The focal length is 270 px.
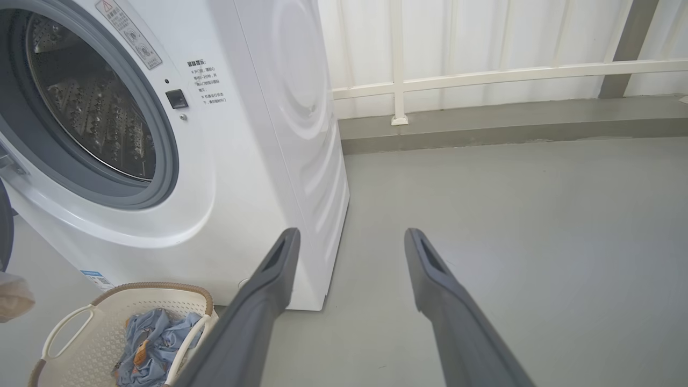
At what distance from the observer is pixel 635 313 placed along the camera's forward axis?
418 millimetres

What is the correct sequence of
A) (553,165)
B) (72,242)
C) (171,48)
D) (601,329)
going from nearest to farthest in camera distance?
(171,48)
(601,329)
(72,242)
(553,165)

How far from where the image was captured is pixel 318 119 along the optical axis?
53.0 centimetres

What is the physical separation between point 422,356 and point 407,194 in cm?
46.4

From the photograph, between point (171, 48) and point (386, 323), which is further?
point (386, 323)

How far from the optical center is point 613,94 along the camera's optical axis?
94.3 centimetres

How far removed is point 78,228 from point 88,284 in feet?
1.275

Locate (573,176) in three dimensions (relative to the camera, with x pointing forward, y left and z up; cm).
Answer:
(74.3, -66.3, 4.5)

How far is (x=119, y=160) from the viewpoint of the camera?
48.3 centimetres

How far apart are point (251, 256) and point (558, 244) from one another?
24.90 inches

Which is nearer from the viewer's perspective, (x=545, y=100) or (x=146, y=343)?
(x=146, y=343)

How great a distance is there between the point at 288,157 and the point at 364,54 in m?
0.769

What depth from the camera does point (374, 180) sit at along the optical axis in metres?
0.896

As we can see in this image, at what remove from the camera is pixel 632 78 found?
0.888m

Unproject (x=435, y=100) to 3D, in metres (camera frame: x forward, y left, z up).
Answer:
(1.125, -0.394, 0.387)

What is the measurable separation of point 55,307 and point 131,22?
0.836 metres

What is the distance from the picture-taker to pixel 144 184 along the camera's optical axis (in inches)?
17.68

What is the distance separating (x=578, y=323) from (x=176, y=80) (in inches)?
27.29

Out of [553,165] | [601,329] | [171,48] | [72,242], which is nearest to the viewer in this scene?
[171,48]

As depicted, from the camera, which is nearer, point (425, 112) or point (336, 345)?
point (336, 345)

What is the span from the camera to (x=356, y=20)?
36.49 inches

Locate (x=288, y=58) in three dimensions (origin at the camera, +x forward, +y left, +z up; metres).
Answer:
(0.396, 0.081, 0.200)

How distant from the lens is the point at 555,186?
0.719 meters
